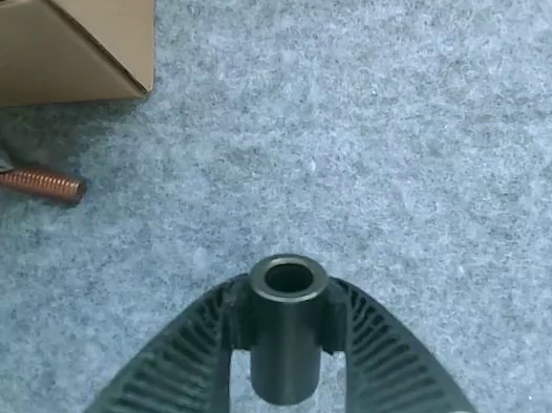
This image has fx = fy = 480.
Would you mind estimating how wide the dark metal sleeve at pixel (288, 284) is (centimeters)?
roughly 1.5 cm

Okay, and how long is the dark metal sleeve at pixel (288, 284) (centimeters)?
Probably 3.7 cm.

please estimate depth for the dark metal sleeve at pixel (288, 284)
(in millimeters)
Around 120 mm.

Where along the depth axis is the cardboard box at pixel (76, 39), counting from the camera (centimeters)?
It's roughly 13.2 cm from the lens.

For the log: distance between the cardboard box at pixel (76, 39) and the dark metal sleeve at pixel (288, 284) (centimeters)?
Estimated: 8.9 cm.

